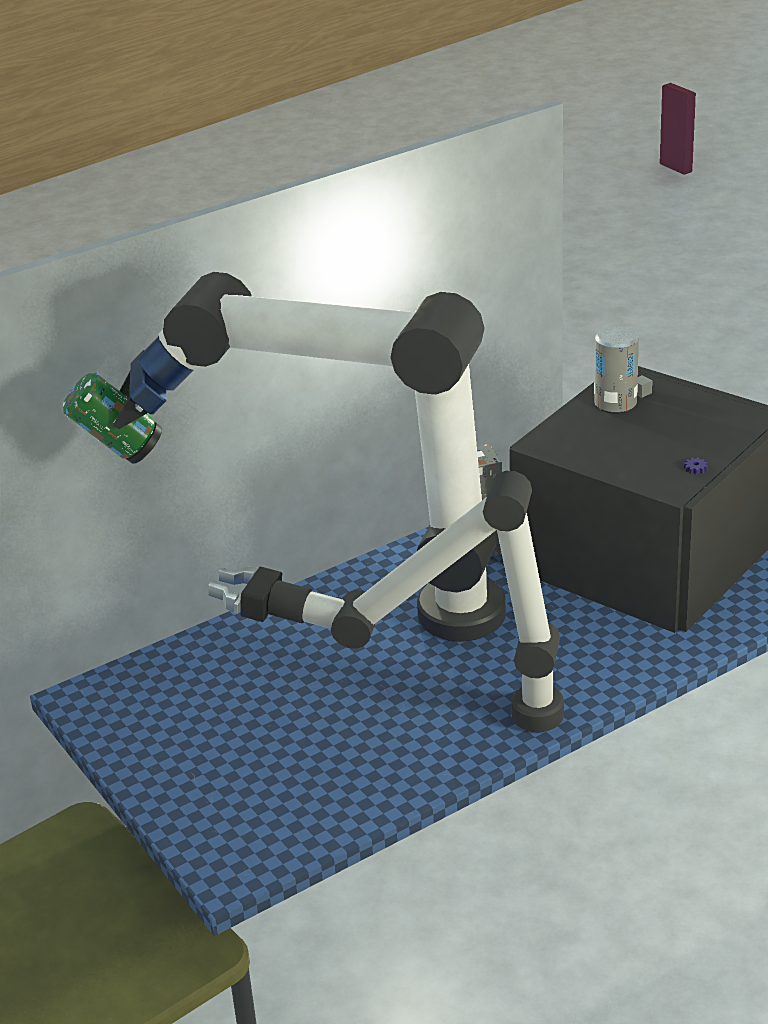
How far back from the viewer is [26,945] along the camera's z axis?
2.446m

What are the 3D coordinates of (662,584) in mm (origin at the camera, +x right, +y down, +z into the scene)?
(412, 107, 2614)

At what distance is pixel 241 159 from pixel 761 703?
318.1 cm

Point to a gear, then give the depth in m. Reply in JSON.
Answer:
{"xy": [695, 466], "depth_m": 2.596}

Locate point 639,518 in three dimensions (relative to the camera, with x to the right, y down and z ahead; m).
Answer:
(0.373, 0.009, 2.580)

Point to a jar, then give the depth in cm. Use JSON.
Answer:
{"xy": [101, 416], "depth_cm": 266.4}

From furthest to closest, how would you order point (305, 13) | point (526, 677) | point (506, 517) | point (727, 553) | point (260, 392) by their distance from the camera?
point (305, 13) > point (260, 392) > point (727, 553) > point (526, 677) > point (506, 517)

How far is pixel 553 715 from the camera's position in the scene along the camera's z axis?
8.073ft

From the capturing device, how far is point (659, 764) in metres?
3.359

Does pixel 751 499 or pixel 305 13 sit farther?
pixel 305 13

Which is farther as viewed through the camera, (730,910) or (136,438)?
(730,910)

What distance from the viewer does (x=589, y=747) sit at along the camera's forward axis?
11.188 ft

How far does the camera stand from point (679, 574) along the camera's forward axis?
259.1 centimetres

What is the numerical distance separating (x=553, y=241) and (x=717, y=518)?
0.851m

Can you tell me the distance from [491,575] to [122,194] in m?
3.355

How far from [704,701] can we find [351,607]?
1307mm

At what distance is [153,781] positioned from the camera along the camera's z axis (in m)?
2.434

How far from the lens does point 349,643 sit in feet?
7.955

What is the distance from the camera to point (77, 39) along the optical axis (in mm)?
5779
